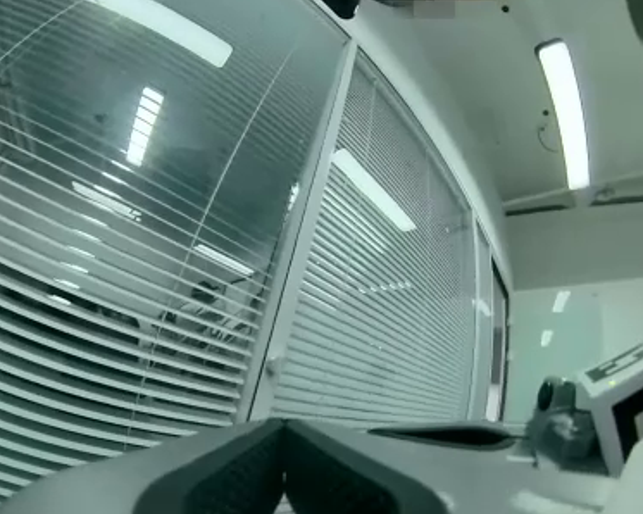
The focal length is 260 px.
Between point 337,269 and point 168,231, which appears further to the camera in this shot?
point 337,269

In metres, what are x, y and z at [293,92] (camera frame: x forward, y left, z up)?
(0.608, 0.060, 0.413)

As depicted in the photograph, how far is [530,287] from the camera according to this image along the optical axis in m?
3.12

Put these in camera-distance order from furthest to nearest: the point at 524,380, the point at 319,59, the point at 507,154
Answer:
the point at 507,154 → the point at 524,380 → the point at 319,59

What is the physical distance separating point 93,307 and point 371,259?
0.60m

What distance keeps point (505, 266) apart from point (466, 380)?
6.616ft

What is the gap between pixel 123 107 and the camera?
0.32 metres

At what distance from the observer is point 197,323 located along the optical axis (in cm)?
35.0

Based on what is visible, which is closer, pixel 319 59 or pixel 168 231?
pixel 168 231

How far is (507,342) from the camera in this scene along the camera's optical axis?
244.8cm

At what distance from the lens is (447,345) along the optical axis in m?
0.97

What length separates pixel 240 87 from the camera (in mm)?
492

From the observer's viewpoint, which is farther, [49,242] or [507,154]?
[507,154]

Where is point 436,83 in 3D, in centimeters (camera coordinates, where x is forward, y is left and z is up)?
(186.9, -92.8, 138.7)

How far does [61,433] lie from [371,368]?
61.4 centimetres

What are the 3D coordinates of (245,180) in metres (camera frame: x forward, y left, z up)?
(0.456, 0.134, 0.142)

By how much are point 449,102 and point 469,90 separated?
1.969 ft

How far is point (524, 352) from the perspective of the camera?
230.8 centimetres

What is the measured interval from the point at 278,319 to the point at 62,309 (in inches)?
12.20

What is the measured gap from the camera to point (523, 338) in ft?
7.84

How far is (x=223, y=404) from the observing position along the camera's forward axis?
331 millimetres

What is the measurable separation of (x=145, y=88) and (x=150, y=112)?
5.3 cm

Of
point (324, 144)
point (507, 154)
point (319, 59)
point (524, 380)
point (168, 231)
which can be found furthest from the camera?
point (507, 154)
